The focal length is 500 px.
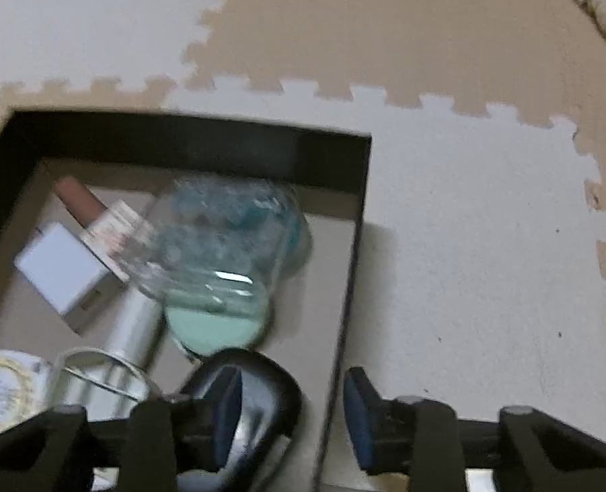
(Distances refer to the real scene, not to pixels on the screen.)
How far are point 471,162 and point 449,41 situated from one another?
126 millimetres

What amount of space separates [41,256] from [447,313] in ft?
0.702

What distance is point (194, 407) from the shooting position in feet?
0.311

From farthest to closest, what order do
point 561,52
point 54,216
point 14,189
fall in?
point 561,52, point 54,216, point 14,189

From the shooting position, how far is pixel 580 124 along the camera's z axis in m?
0.316

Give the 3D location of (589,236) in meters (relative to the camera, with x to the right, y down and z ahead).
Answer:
(0.174, -0.006, 0.269)

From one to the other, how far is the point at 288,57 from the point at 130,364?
0.245m

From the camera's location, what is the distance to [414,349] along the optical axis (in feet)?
0.782

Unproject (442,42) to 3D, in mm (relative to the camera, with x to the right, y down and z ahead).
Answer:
(109, -159, 358)

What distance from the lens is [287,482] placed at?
0.665 feet

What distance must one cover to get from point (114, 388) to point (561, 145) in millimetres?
309

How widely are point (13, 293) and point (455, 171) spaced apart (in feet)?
0.892

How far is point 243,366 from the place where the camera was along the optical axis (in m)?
0.203

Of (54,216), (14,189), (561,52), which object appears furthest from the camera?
(561,52)

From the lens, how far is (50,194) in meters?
0.284

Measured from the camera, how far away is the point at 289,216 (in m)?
0.245

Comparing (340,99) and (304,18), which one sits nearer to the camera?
(340,99)

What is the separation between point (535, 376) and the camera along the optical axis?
229 mm

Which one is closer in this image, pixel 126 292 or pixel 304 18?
pixel 126 292

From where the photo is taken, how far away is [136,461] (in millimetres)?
68

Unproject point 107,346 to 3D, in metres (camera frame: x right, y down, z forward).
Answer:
(-0.092, 0.047, 0.219)

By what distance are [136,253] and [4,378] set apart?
95 mm

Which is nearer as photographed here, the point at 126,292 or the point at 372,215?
the point at 126,292
